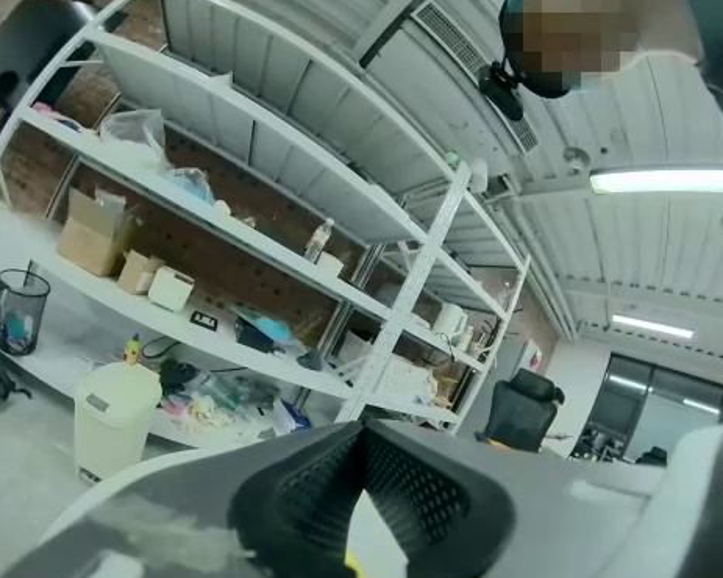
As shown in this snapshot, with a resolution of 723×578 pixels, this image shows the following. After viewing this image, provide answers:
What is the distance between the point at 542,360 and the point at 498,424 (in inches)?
136.97

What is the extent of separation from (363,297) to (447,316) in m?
0.725

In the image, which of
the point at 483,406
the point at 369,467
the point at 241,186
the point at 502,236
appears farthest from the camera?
the point at 483,406

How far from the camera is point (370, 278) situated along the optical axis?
67.13 inches

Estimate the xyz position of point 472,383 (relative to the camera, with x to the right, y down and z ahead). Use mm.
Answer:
(994, 837, 1912)

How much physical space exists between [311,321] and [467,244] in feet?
4.345

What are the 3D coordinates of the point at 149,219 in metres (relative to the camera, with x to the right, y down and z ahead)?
(-1.184, -0.404, 1.031)

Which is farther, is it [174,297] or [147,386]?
[174,297]

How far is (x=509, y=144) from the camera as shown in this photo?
1.481 metres

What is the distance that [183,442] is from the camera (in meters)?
0.665

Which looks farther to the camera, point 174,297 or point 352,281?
point 352,281

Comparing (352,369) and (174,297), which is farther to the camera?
(352,369)

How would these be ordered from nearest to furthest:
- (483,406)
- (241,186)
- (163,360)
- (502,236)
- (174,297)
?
(174,297), (163,360), (241,186), (502,236), (483,406)

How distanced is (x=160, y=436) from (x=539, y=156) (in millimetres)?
3066

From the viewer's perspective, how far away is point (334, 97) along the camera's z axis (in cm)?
102.0

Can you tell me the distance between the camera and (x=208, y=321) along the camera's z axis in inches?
34.49

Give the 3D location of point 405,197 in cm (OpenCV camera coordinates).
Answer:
(32.2, -67.3, 166.9)

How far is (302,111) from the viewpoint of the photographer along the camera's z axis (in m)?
1.203

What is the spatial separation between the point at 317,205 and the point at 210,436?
1329 mm

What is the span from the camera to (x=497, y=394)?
1.425 metres

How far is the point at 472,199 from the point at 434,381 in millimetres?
1135

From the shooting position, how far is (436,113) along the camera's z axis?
1498mm

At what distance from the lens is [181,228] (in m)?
1.127
